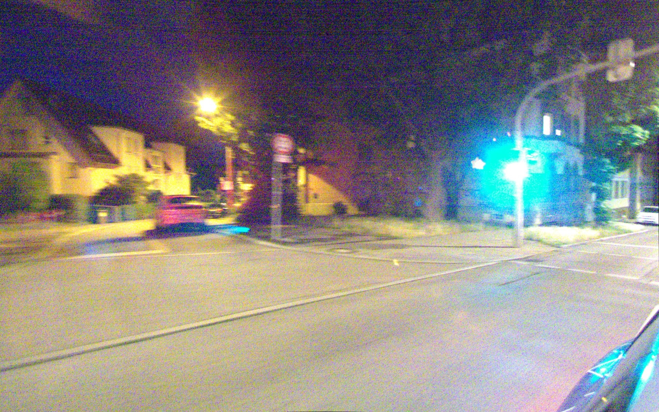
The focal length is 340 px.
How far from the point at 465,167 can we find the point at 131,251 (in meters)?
19.6

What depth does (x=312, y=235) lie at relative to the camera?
1149 centimetres

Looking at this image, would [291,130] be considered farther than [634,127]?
Yes

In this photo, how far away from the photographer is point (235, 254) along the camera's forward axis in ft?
27.3

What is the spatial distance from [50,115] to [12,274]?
29.7 meters

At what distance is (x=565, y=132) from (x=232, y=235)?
66.4 feet

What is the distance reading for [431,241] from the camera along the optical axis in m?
11.5

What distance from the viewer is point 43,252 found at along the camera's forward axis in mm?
8377

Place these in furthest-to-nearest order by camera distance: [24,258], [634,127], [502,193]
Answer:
[502,193]
[634,127]
[24,258]

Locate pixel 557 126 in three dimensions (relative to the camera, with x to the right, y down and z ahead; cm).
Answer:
(1337, -417, 1961)

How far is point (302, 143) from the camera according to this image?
23122 millimetres

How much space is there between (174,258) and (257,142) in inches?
552

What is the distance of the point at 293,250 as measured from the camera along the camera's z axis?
8.87 metres

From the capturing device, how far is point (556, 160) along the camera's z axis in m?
20.9

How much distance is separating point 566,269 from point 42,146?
36574 millimetres

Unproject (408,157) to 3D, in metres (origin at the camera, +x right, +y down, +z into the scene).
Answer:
(6.26, -3.25, 25.60)

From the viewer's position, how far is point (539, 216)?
1939cm

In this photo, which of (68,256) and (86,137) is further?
(86,137)

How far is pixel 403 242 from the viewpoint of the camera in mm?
10881

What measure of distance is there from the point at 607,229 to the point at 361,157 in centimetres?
1597

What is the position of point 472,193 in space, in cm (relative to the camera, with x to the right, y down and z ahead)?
(939, -56, 2174)

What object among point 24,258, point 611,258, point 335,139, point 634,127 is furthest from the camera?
point 335,139

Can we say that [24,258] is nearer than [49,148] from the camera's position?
Yes
